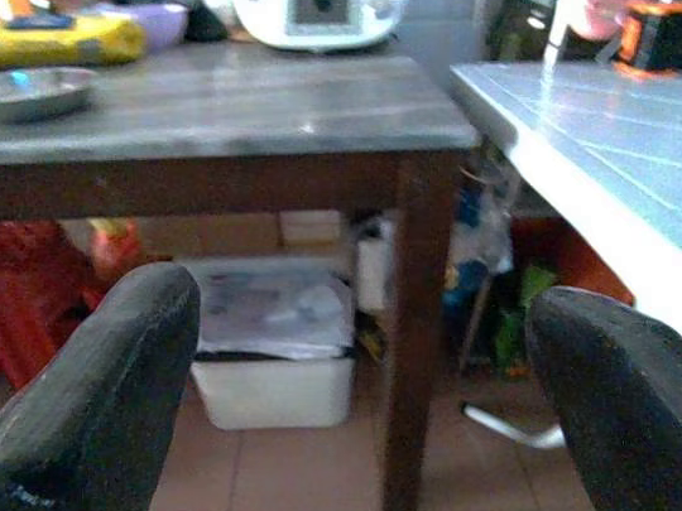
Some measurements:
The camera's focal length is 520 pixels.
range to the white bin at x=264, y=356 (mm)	904
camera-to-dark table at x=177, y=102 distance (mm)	564
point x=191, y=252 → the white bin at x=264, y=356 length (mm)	315
